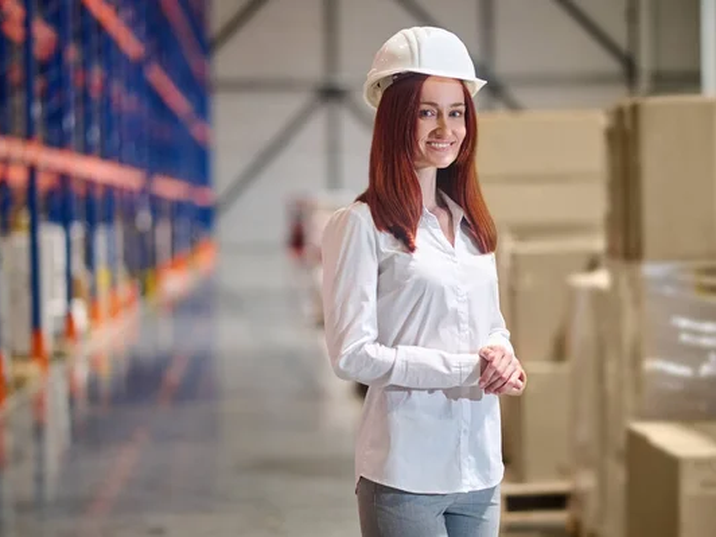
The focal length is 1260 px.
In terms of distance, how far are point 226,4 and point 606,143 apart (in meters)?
30.4

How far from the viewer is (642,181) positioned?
3985 mm

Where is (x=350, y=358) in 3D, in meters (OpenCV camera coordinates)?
(-0.01, 0.16, 2.30)

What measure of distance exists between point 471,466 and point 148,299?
1620 centimetres

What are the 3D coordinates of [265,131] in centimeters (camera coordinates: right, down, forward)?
(-245, -365, 3345)

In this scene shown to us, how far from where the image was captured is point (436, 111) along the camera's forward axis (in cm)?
237

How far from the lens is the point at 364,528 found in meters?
2.41

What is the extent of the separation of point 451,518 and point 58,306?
10555mm

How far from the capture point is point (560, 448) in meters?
5.10

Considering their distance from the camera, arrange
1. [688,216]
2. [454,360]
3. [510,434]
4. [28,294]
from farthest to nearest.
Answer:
[28,294]
[510,434]
[688,216]
[454,360]

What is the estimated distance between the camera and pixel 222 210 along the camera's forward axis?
34.0 meters

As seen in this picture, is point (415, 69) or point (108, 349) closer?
point (415, 69)

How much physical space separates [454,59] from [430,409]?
66cm

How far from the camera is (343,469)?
6.55m

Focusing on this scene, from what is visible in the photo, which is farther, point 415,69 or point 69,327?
point 69,327

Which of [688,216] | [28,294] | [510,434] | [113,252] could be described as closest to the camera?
[688,216]

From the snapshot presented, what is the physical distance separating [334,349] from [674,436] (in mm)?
1708

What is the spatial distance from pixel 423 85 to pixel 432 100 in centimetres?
3

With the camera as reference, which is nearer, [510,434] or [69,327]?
[510,434]

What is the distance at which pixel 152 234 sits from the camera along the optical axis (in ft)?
66.9

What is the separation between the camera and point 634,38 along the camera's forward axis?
32455mm

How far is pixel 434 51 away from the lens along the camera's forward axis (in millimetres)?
2341

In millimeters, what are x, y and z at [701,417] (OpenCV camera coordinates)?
(1108, 481, 4044)
